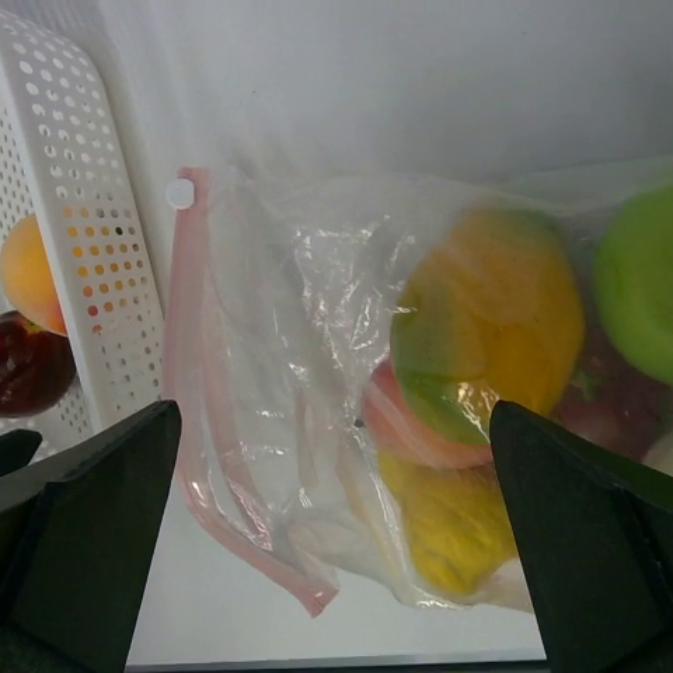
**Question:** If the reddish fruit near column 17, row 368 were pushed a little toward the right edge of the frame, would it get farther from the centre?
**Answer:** No

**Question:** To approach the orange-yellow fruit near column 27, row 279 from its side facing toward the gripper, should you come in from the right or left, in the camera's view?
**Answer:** Right

